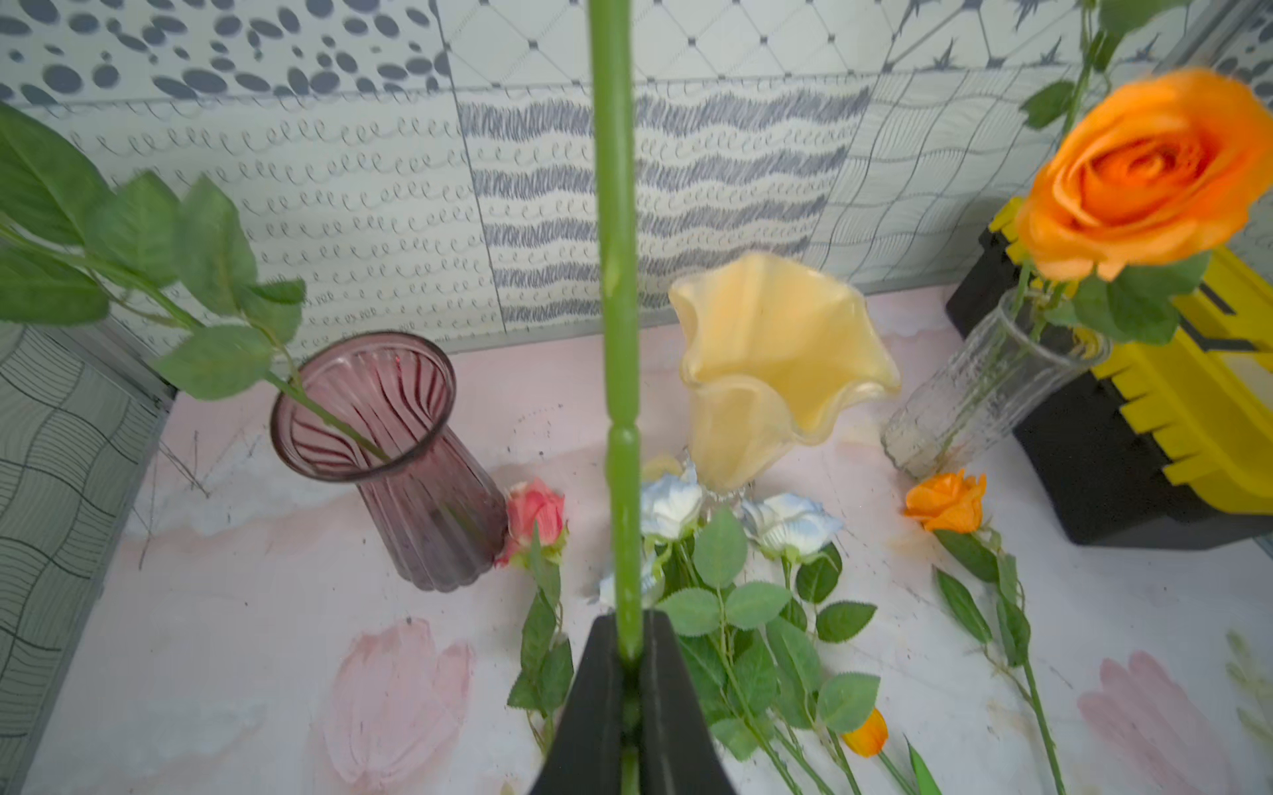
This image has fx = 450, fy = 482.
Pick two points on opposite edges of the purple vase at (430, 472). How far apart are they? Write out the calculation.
Physical size ≈ 20.6 cm
Edge pixels: (312, 357), (503, 542)
Size in the image = √((503 - 312)² + (542 - 357)²) = 266 px
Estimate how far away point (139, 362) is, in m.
0.484
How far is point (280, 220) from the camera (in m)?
0.422
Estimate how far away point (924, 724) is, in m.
0.365
